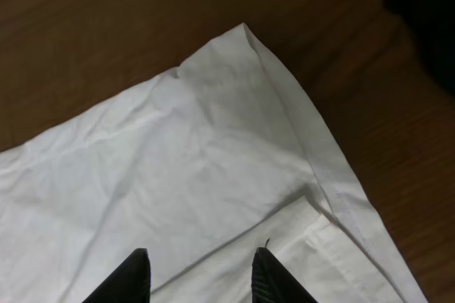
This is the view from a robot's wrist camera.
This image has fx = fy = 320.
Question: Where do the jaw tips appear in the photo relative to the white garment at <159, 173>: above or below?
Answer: Below

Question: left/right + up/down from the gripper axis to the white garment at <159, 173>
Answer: 3.7 cm left; 5.4 cm down

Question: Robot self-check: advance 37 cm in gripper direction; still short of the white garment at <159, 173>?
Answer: No

